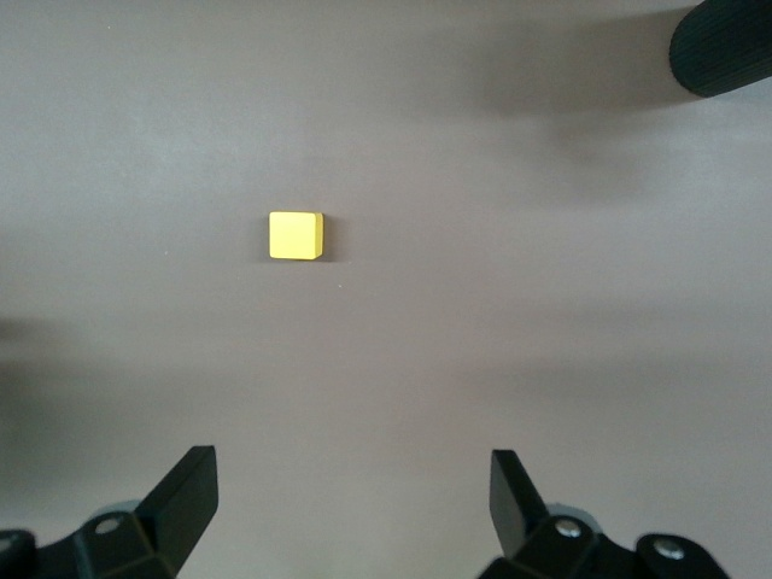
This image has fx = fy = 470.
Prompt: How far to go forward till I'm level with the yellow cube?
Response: 13.6 inches

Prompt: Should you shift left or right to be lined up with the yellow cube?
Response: left

